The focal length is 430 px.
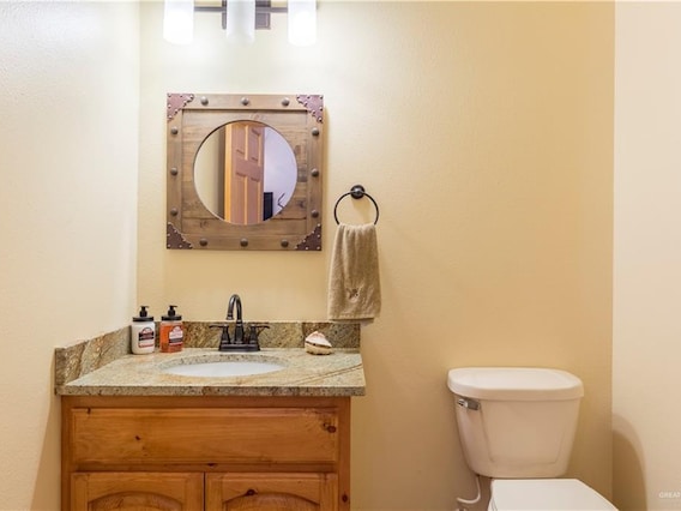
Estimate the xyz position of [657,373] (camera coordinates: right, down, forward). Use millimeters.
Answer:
(1003, 373, 1355)

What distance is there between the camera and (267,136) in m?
1.61

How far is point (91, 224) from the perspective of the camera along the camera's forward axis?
1290mm

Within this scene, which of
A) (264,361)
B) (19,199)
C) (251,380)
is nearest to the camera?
(19,199)

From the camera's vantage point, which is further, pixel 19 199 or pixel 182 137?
pixel 182 137

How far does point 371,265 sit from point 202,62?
991 mm

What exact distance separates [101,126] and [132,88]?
0.99 ft

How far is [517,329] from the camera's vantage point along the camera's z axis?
1600 millimetres

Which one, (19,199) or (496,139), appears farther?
(496,139)

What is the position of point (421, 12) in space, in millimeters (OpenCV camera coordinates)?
(305, -914, 1620)

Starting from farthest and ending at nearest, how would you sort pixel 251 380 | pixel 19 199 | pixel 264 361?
pixel 264 361 > pixel 251 380 > pixel 19 199

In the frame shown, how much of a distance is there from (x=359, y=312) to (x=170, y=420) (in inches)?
25.7

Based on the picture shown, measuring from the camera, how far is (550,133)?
161 centimetres

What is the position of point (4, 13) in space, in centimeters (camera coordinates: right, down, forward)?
(-71, -51, 92)

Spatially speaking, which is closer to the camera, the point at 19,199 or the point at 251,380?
the point at 19,199

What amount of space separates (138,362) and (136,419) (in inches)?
10.9

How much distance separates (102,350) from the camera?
1.31 m

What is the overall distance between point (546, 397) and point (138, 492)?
4.01ft

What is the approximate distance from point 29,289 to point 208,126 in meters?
0.86

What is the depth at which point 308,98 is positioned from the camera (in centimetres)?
160

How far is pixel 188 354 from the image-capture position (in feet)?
4.85

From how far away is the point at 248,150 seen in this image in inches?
63.6

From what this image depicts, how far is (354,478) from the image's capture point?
5.22ft
